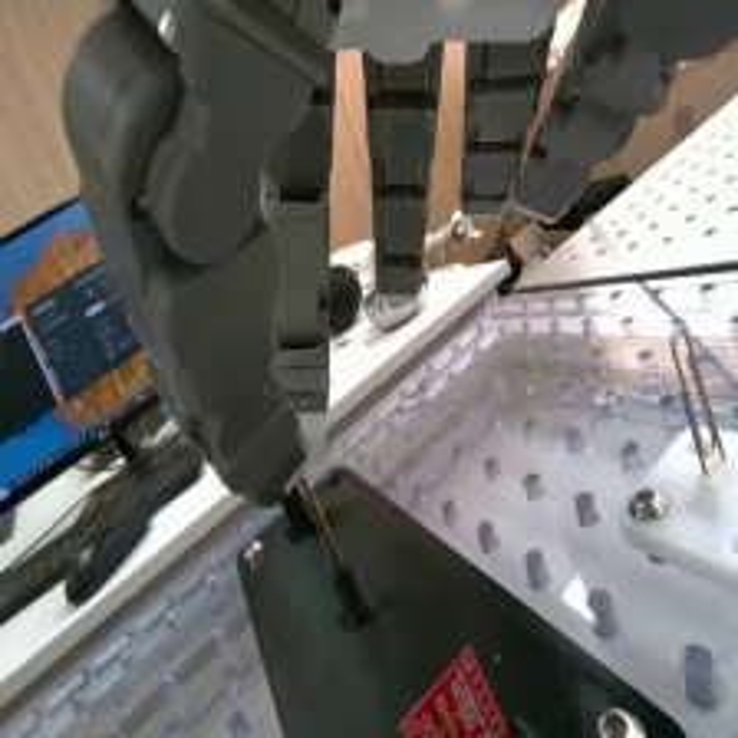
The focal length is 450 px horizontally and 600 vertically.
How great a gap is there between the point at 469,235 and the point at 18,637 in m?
2.524

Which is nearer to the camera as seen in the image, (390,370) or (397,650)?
(397,650)

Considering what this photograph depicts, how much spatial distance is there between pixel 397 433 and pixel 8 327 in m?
0.842

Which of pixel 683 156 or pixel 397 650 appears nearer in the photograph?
pixel 397 650

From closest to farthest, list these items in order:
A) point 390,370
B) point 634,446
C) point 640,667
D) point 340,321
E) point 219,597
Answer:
point 640,667 → point 634,446 → point 219,597 → point 390,370 → point 340,321

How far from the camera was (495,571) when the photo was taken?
15.0cm

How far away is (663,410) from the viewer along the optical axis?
0.542 feet

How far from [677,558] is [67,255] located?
956mm

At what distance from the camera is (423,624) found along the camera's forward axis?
135 mm

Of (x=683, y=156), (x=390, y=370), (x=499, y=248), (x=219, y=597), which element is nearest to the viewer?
(x=219, y=597)

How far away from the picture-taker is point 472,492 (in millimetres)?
189

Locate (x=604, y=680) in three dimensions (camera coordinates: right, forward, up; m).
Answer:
(0.050, 0.097, -0.051)

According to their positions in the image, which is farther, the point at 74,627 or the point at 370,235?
the point at 370,235

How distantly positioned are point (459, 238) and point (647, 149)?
103.1 cm

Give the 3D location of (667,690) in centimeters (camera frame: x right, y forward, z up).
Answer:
(6.4, 9.8, -5.3)

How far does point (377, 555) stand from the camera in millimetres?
173

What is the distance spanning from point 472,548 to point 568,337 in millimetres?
129

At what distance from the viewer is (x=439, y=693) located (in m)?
0.090

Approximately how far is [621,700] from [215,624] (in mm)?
179

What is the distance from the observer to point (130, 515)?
0.620m

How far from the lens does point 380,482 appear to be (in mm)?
235

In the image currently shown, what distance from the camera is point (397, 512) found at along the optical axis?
0.619 ft

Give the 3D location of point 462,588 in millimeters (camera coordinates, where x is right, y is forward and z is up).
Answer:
(27, 138, -51)
